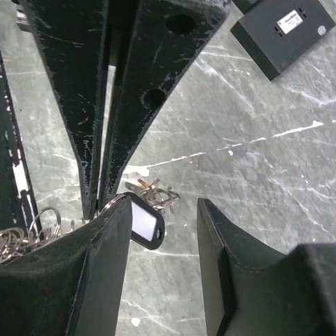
* **the silver keys at pixel (154, 191) offset from the fingertips along pointing direction (centimeters):** 14
* **lateral correction for the silver keys at pixel (154, 191) (centimeters; positive means left):** +2
